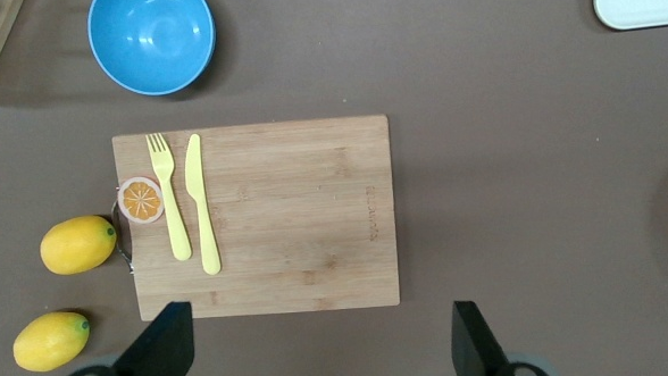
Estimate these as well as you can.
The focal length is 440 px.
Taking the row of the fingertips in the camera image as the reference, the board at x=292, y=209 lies above it.
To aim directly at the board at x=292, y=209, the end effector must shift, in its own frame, down.
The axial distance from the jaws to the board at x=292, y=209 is 0.371 m.
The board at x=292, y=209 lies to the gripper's left.
